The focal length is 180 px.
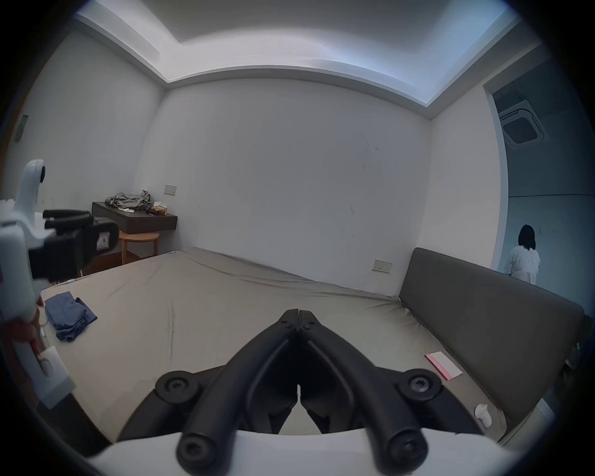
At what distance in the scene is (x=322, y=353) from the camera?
69 mm

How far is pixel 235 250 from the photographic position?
151.5 centimetres

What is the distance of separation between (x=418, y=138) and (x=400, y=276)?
1.35 m

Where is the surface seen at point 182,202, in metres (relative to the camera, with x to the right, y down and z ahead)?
(-1.155, -0.359, 1.511)

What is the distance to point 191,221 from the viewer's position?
4.993ft

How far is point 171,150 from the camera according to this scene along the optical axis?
1459 mm

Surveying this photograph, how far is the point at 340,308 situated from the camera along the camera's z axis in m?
1.04

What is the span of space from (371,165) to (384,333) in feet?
4.20

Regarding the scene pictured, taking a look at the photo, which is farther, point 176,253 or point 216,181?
point 216,181

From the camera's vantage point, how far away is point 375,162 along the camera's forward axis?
1341 mm

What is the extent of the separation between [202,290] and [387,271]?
4.752ft

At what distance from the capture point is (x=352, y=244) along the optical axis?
56.41 inches

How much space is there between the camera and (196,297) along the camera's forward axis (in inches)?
29.95

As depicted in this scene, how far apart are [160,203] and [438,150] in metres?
2.69

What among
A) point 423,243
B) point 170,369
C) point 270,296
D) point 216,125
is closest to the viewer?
point 170,369

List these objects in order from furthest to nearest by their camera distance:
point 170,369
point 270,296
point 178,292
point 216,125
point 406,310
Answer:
point 216,125
point 406,310
point 270,296
point 178,292
point 170,369

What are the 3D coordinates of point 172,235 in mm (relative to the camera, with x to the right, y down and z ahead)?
(-1305, -37, 1555)

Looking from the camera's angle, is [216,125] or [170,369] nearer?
[170,369]

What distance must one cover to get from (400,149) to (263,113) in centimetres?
131.1

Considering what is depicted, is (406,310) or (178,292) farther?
(406,310)

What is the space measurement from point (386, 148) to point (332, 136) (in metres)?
0.51

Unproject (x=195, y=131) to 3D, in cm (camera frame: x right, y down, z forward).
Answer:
(-106.3, -111.5, 142.0)

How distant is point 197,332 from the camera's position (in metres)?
0.54
